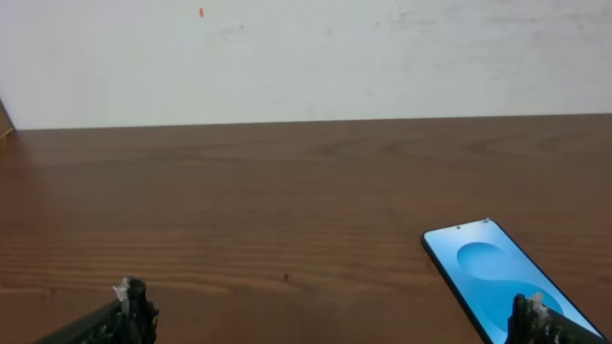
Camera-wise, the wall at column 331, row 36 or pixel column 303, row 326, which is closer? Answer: pixel column 303, row 326
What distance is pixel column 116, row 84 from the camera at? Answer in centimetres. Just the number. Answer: 63
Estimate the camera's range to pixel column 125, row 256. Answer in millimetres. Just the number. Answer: 378
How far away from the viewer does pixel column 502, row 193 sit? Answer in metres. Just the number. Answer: 0.41
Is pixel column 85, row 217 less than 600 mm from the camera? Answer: Yes
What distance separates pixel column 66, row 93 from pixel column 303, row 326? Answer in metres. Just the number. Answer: 0.56
